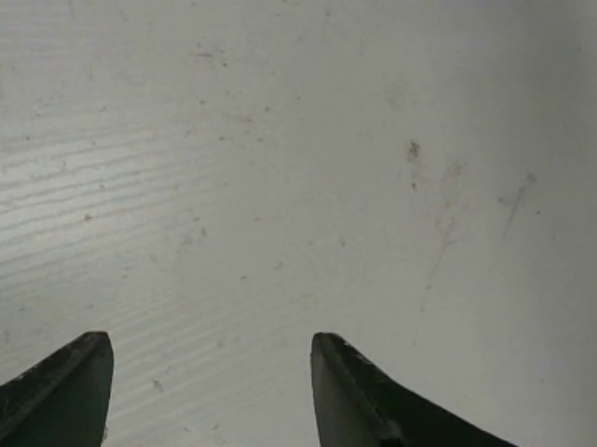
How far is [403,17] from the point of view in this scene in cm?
33.4

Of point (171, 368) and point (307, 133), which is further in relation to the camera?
point (307, 133)

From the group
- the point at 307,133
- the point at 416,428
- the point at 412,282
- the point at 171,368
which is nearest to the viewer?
the point at 416,428

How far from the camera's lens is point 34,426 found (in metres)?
0.091

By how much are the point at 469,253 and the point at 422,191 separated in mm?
42

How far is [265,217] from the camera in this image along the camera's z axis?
0.249 m

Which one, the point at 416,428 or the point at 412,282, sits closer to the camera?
the point at 416,428

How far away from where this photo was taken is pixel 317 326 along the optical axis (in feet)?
0.830

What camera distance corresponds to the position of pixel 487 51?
37.7 centimetres

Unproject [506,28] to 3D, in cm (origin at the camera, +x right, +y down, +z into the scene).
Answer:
(12.1, -11.3, 39.6)

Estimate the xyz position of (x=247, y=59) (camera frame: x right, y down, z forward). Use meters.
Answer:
(-0.021, -0.066, 0.261)

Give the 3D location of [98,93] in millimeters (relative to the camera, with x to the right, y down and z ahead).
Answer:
(-69, -45, 215)

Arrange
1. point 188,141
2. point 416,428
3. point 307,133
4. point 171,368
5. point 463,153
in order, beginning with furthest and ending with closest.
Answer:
point 463,153
point 307,133
point 188,141
point 171,368
point 416,428

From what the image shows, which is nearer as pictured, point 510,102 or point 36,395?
point 36,395

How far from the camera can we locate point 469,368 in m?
0.307

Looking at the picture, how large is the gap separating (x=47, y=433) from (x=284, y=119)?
19.0cm

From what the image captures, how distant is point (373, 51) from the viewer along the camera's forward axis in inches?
12.34

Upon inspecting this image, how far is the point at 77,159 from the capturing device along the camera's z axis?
204 mm

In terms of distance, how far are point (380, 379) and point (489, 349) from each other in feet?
0.748

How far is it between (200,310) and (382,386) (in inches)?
4.91

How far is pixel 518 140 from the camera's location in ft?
1.239

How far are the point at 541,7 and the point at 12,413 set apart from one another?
0.425 m

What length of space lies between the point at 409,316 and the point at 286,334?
0.071 metres
